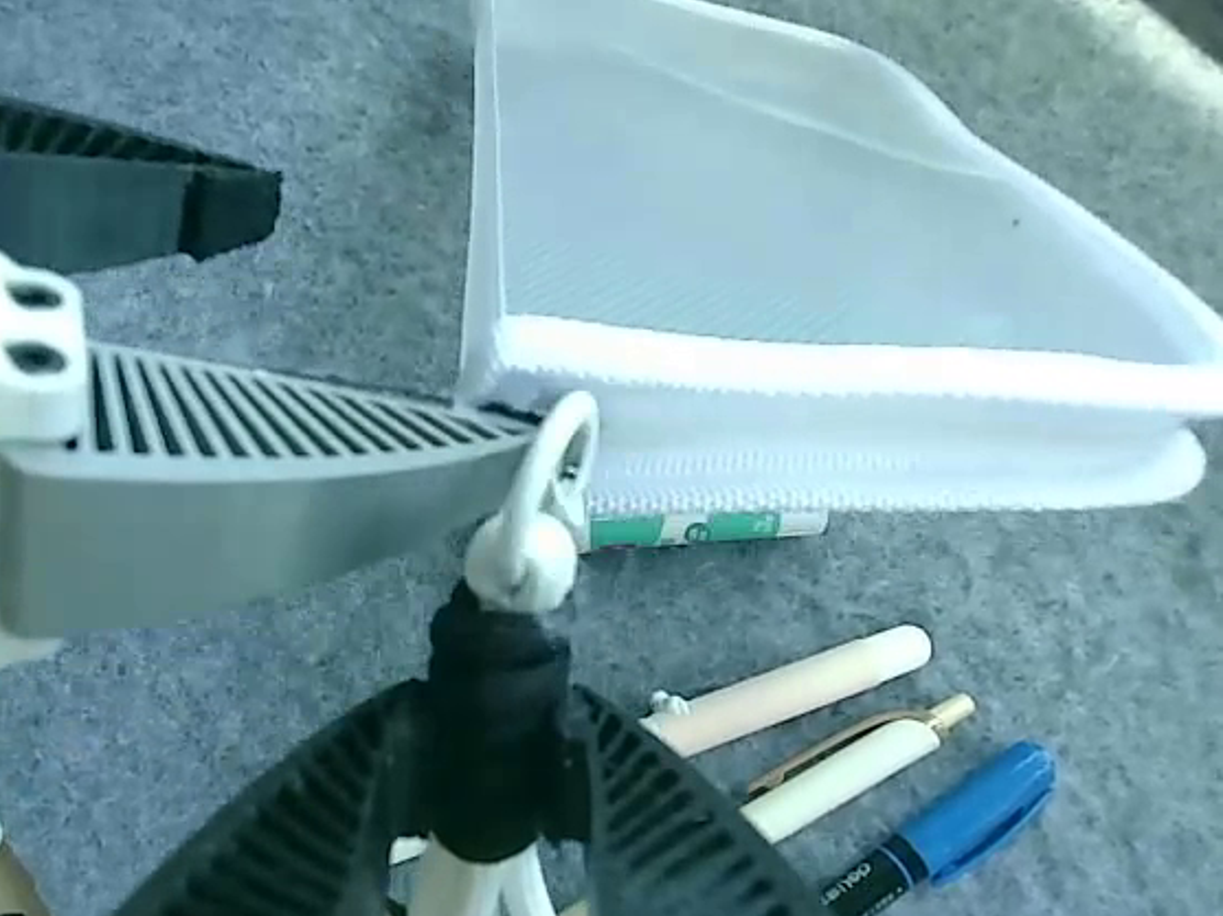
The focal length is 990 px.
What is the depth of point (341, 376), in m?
0.270
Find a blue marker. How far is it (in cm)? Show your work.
Location: (1006, 791)
Edges: (923, 810), (967, 868)
Span in pixels = sqrt((967 - 923)**2 + (868 - 810)**2) = 73 px
Physical span ~ 1.6 cm
Depth = focal length * physical span / span in pixels = 990 * 1.6 / 73 = 21.7 cm
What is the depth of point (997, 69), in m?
0.311
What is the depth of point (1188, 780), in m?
0.237
